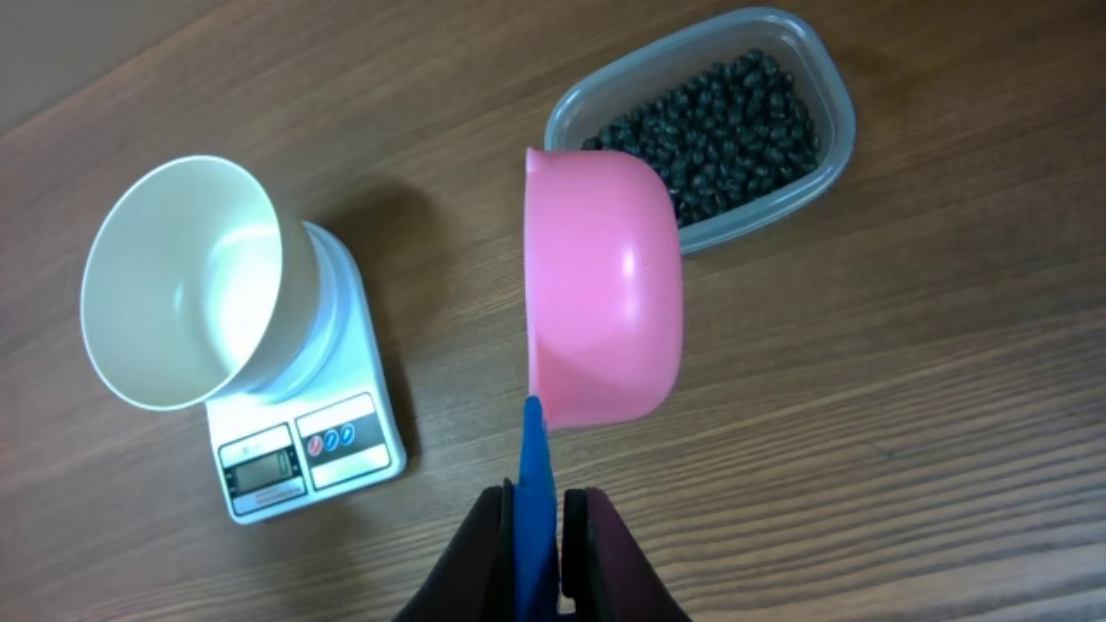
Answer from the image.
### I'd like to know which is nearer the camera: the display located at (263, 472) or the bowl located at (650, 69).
The bowl

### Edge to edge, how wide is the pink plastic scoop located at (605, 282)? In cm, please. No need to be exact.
About 3 centimetres

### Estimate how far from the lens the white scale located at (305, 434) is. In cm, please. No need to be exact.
About 41 centimetres

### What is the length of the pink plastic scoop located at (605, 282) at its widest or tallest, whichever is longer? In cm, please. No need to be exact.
About 6 centimetres

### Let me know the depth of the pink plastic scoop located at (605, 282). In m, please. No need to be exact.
About 0.11 metres

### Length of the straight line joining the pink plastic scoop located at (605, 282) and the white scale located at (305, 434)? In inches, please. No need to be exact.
About 14 inches

